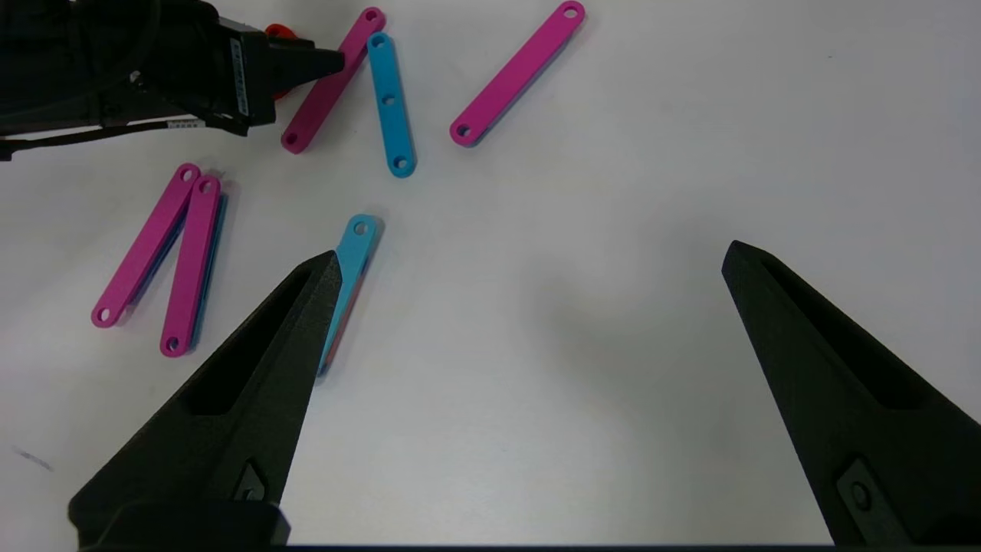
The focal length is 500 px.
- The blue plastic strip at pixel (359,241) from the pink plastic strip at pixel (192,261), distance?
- About 12.0 centimetres.
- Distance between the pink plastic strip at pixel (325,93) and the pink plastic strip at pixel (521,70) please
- About 14.6 centimetres.
